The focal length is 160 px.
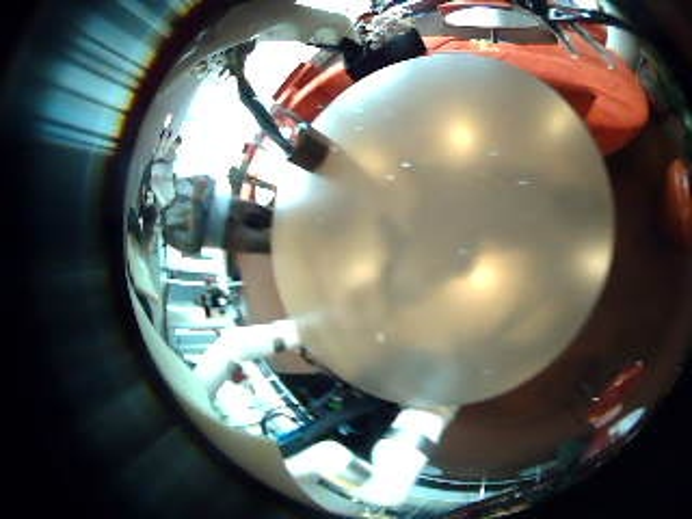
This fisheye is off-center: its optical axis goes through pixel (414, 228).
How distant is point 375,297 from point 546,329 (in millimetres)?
285

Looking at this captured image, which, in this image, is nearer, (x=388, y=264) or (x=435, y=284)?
(x=435, y=284)

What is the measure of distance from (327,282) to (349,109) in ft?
1.59

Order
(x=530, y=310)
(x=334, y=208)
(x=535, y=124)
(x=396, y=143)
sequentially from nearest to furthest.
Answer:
(x=530, y=310) → (x=535, y=124) → (x=396, y=143) → (x=334, y=208)

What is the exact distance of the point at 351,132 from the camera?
36.7cm

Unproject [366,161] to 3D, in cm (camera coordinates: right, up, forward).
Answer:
(-10.7, 14.7, 32.9)

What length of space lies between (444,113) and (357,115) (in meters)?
0.25

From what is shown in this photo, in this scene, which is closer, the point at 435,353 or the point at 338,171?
the point at 435,353

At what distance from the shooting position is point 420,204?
10.58 inches

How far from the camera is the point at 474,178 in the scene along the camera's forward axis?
240 millimetres

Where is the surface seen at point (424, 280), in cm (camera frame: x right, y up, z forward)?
(1.5, -8.1, 24.9)

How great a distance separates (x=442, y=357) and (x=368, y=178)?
1.177ft

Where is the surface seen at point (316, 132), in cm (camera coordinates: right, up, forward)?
(-26.8, 25.9, 35.6)

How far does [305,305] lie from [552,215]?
559 millimetres

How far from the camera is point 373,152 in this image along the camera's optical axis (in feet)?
1.07

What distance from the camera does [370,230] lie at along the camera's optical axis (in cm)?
29.9

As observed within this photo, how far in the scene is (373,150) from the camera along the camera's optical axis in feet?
1.07

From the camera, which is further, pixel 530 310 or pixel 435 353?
pixel 435 353

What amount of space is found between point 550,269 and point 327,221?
43.3 cm

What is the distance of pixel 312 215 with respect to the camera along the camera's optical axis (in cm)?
37.6

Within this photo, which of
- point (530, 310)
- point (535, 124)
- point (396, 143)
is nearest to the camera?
point (530, 310)

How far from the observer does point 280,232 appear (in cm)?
44.0

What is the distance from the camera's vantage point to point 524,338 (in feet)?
0.58
